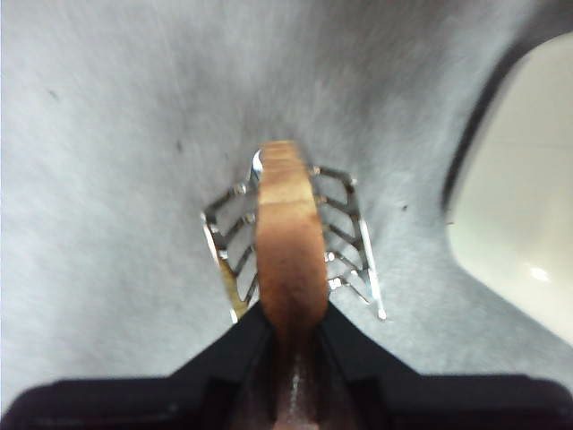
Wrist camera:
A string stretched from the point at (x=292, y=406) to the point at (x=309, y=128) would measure 17.2 centimetres.
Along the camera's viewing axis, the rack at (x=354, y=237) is 26.2 centimetres out.
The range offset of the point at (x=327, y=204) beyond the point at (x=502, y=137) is 4.1 centimetres.
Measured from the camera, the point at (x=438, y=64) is 24.4 centimetres away.
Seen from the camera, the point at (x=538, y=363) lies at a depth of 29.2 centimetres.
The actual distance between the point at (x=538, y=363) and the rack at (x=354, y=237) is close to 16.7 centimetres.
